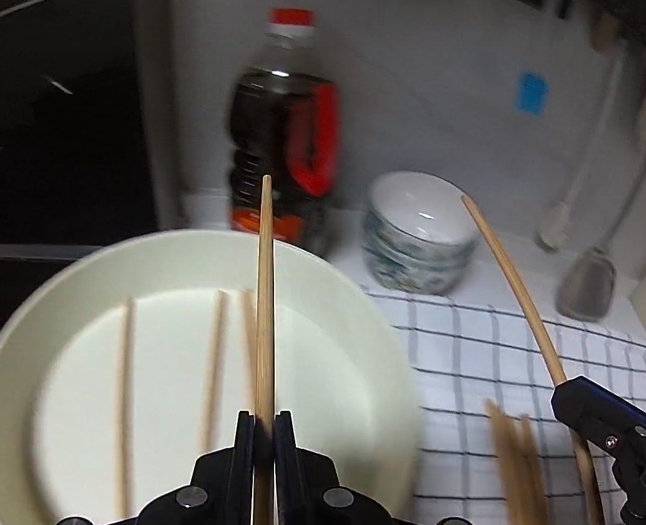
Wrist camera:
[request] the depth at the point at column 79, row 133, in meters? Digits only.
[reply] 0.292
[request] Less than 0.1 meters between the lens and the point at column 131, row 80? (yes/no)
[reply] No
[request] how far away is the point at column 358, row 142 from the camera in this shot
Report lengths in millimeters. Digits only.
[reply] 402
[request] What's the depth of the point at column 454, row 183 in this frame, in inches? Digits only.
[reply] 16.9
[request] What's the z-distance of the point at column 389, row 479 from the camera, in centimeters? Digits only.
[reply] 20.4
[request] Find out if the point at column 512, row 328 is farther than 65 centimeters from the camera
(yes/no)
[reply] No
